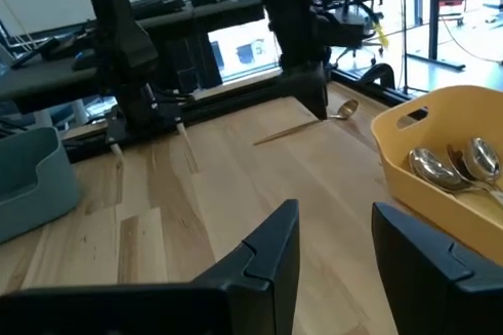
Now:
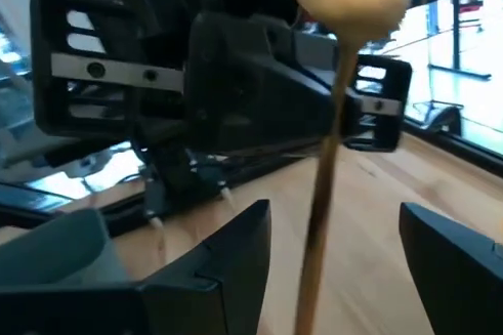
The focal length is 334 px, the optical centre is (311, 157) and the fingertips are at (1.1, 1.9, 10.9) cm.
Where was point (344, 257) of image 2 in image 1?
[271, 172]
